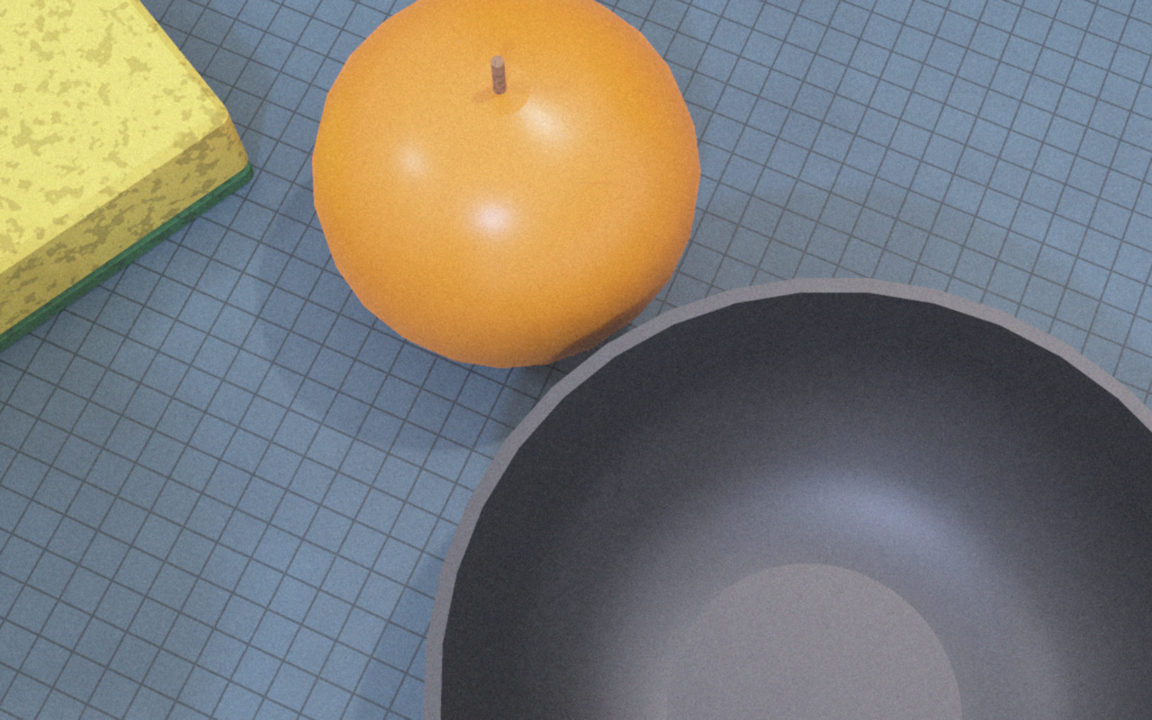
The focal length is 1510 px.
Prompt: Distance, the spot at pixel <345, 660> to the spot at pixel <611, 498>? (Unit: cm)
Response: 6.8 cm

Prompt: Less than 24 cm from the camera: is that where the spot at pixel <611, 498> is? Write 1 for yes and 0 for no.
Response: 0

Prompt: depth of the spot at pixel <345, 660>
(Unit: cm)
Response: 32.5 cm

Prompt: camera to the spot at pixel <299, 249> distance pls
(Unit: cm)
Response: 35.6 cm

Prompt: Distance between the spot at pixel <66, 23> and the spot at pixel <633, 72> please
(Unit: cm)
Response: 13.4 cm

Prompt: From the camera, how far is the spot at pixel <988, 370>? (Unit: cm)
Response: 30.4 cm

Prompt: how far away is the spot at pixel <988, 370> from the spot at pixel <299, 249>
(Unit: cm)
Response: 16.0 cm

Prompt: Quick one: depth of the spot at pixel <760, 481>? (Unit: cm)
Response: 32.8 cm

